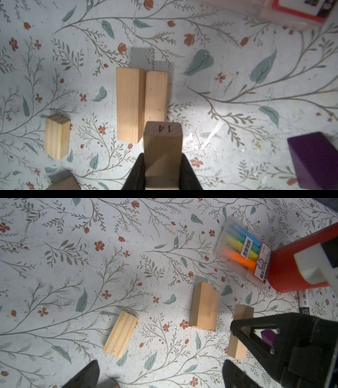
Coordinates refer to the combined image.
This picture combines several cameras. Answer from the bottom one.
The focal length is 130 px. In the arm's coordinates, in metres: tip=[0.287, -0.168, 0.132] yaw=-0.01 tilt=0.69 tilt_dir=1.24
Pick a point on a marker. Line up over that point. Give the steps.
Marker: pixel (304, 302)
Spot straight below the gripper: (140, 342)
Gap right in the image ≈ 0.406 m
Gap up in the image ≈ 0.078 m
Image right, in the arm's axes = (cos(yaw), sin(yaw)) = (cos(-0.01), sin(-0.01)) = (1.000, -0.010)
Image up, in the arm's axes = (-sin(yaw), cos(yaw)) = (0.010, 1.000)
Move = gap right × image right + gap up × image up = 0.406 × (1.000, -0.010) + 0.078 × (0.010, 1.000) = (0.407, 0.074) m
Goal = tip + move = (0.287, -0.168) + (0.407, 0.074) = (0.694, -0.094) m
Length of the move = √(0.407² + 0.074²) = 0.414 m
Lined up before moving (within 0.02 m)? 0.414 ≥ 0.02, so no
